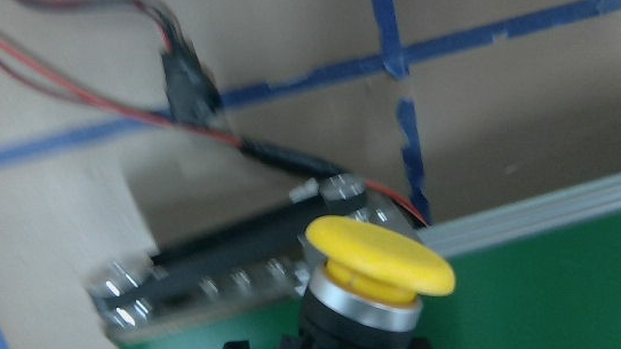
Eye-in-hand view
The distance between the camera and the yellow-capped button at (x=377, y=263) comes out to 13.2 centimetres.
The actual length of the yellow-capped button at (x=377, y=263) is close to 4.0 centimetres.
